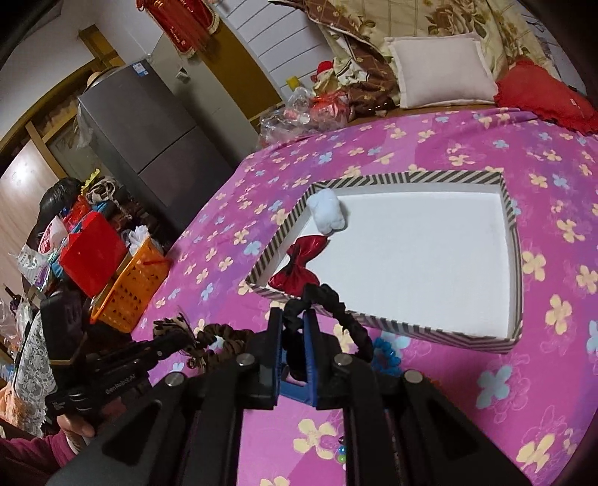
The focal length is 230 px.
> Less than 9 cm between the lens and the striped tray at 411,325? Yes or no?
No
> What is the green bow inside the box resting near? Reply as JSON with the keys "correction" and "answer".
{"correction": "The bow is dark red, not green.", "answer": "It is near a fluffy pale blue object."}
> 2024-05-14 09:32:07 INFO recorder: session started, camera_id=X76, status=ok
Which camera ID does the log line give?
The log line gives the camera ID as X76.
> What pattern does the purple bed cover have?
It has a floral pattern with pale yellow and blue flowers.
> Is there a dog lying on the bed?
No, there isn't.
